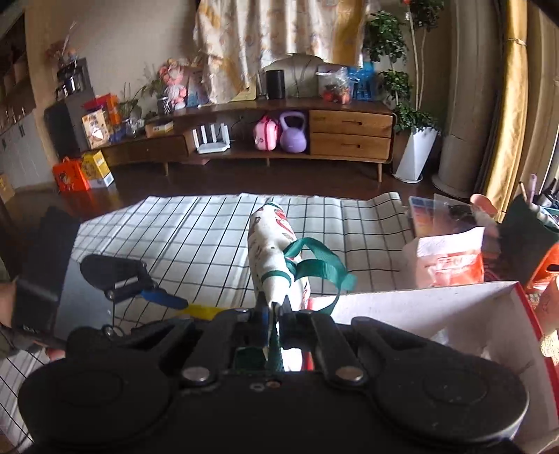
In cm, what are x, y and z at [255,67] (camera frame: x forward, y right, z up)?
(137.2, -11.7, 106.0)

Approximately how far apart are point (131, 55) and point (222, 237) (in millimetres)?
2050

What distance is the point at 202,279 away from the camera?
0.396 m

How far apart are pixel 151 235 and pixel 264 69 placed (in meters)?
1.464

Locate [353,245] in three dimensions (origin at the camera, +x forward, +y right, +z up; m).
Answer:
(0.427, 0.133, -0.014)

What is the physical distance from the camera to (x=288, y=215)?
51.2 centimetres

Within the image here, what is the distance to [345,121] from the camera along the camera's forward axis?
1326mm

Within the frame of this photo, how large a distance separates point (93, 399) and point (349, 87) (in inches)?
65.17

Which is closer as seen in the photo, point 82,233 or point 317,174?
point 82,233

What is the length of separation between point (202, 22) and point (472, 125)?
1.721 m

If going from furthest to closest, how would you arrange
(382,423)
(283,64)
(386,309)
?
(283,64) > (386,309) > (382,423)

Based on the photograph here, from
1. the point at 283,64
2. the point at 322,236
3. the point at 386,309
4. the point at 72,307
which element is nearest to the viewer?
the point at 72,307

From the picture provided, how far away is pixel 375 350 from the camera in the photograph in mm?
72

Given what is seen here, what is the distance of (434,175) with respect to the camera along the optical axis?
4.887 feet

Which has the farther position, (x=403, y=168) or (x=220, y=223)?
(x=403, y=168)

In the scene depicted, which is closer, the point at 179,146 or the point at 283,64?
the point at 283,64

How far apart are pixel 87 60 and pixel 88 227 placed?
221.7 centimetres

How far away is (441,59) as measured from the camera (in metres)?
1.035

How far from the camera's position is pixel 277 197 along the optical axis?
56.6cm

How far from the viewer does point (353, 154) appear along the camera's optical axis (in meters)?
1.440

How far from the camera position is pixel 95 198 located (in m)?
1.716

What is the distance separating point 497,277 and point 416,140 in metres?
1.227

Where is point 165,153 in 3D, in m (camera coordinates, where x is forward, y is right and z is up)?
(1.664, -0.771, 0.596)
